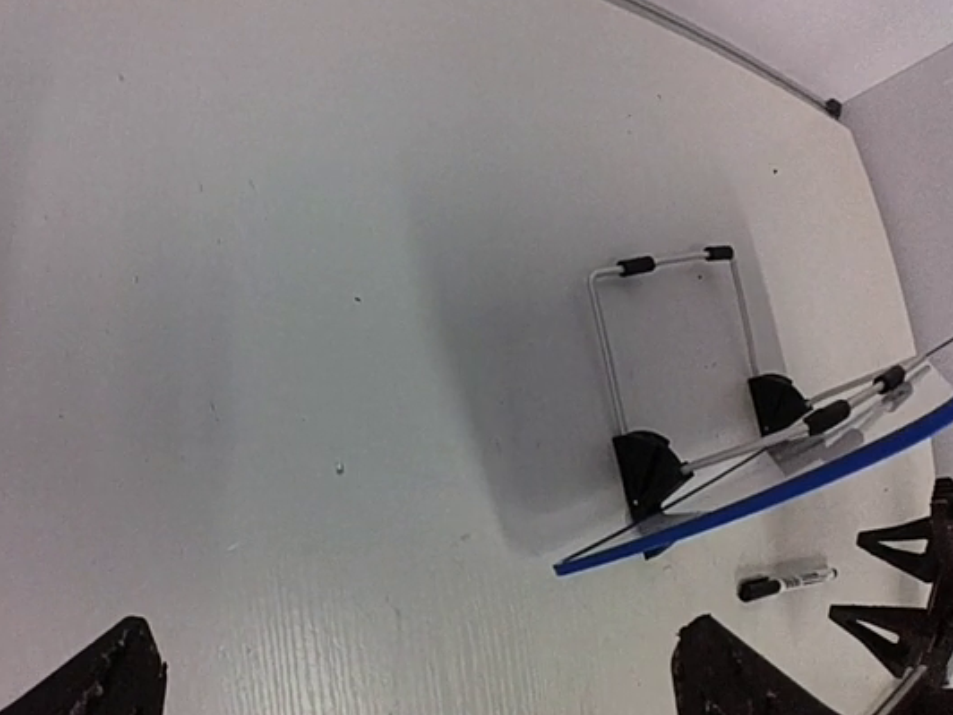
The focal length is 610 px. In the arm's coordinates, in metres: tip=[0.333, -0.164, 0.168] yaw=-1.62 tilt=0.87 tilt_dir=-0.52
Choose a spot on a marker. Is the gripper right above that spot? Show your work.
Marker: pixel (755, 588)
Where the gripper would land: (238, 575)
Gap right in the picture ≈ 0.342 m
Gap up in the picture ≈ -0.033 m
Picture right, in the arm's axes = (cos(yaw), sin(yaw)) = (cos(-1.62), sin(-1.62)) = (-0.049, -0.999)
Picture up, in the arm's axes = (-sin(yaw), cos(yaw)) = (0.999, -0.049)
Move = gap right × picture right + gap up × picture up = 0.342 × (-0.049, -0.999) + (-0.033) × (0.999, -0.049) = (-0.050, -0.340) m
New position = tip + move = (0.333, -0.164) + (-0.050, -0.340) = (0.283, -0.504) m
Distance to move = √((-0.050)² + (-0.340)²) = 0.344 m
Lined up (within 0.02 m)? 0.344 ≥ 0.02, so no
